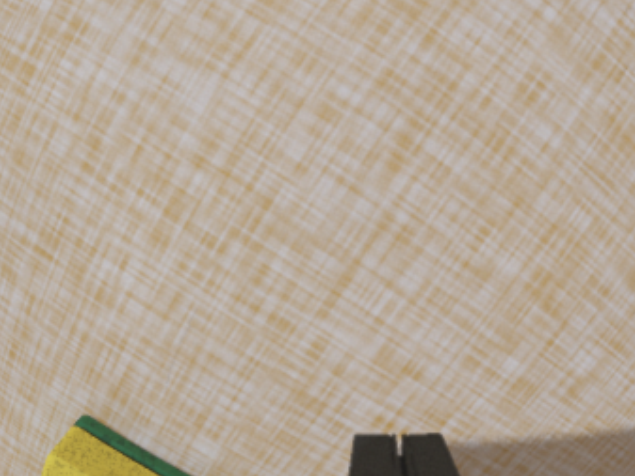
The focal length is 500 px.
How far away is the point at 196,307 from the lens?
0.409 feet

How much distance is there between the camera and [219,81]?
0.113m

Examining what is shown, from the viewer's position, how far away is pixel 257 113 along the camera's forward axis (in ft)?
0.375

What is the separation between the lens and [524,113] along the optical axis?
11.0cm

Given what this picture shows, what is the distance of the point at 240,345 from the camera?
12.6 cm

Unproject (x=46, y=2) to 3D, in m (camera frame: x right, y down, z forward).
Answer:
(-0.072, -0.064, 0.111)

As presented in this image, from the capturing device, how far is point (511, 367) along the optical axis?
0.123 metres

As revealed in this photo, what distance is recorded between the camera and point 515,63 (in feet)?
0.354

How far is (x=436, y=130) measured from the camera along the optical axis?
112 mm

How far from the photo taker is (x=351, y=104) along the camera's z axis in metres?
0.113
